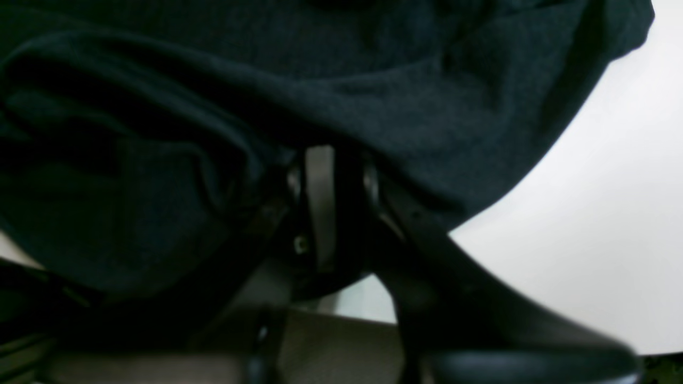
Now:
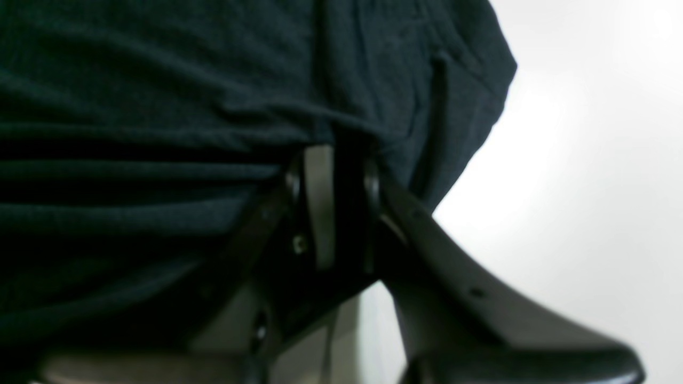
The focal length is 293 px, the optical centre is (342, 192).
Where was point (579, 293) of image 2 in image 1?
out of view
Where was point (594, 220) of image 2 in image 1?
out of view
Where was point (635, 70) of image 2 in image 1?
out of view
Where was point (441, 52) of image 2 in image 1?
out of view
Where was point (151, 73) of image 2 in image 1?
out of view
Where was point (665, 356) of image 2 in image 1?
out of view
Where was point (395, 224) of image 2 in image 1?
on the gripper
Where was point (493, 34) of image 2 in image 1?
out of view
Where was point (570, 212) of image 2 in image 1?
out of view
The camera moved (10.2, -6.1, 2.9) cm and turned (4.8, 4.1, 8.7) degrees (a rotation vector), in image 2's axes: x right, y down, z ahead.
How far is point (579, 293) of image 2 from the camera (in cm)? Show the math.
Same point in image 1: out of view, so can't triangulate
Depth by eye ~ 11.7 cm
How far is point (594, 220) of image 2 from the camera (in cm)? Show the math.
Same point in image 1: out of view, so can't triangulate
Depth by eye ~ 12.4 cm
